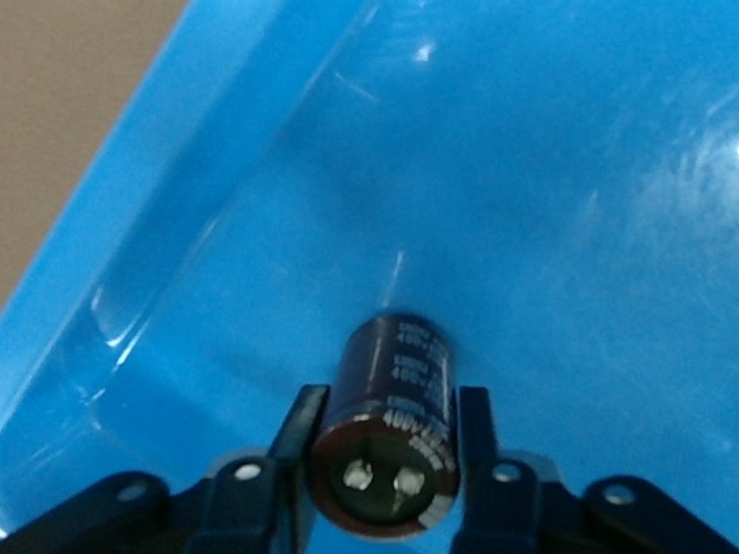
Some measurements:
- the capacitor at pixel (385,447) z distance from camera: 4.9 in
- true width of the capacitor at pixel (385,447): 1.0 in
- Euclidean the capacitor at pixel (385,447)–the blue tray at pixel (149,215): 2.7 in
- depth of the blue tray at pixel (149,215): 5.3 in
